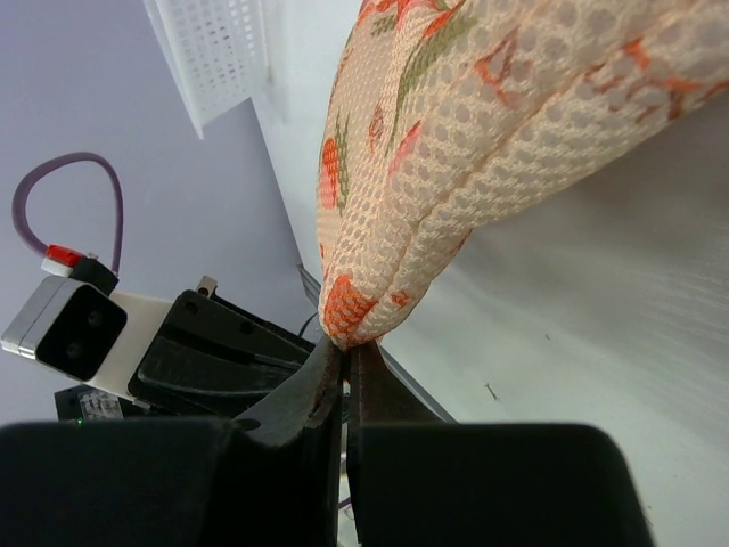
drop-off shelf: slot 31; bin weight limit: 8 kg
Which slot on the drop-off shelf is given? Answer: The drop-off shelf slot is 31.
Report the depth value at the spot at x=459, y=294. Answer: 11.3 inches.
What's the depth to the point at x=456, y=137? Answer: 3.2 inches.
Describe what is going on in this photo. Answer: A dark gripper is pinching the end of a cream mesh fabric item with a red, orange and green print, above a pale surface. On the left there is another piece of robotic equipment with a camera-like module and a looped cable. Part of a white perforated object shows near the top.
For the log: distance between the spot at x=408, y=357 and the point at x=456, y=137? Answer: 14.5 inches.
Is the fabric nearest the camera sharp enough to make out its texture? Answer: Yes, the fabric is in focus and its mesh texture is clearly visible.
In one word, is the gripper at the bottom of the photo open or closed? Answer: Closed
